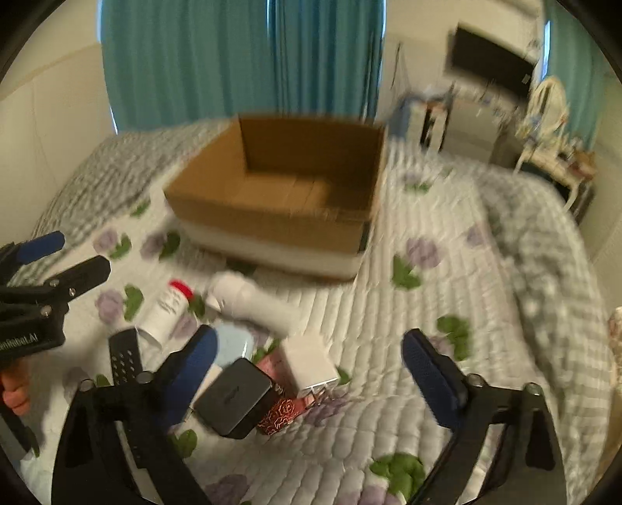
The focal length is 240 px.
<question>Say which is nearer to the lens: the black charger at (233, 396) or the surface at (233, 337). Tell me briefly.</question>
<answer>That would be the black charger at (233, 396).</answer>
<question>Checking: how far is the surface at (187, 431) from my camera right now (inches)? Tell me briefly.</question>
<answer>Looks like 6 inches.</answer>
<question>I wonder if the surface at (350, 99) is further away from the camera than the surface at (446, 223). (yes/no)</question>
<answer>yes</answer>
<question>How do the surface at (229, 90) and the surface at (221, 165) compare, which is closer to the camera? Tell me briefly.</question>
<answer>The surface at (221, 165) is nearer.</answer>
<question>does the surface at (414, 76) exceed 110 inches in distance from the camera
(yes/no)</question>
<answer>no</answer>
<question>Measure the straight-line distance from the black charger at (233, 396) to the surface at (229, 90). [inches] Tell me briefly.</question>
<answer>68 inches or so.</answer>
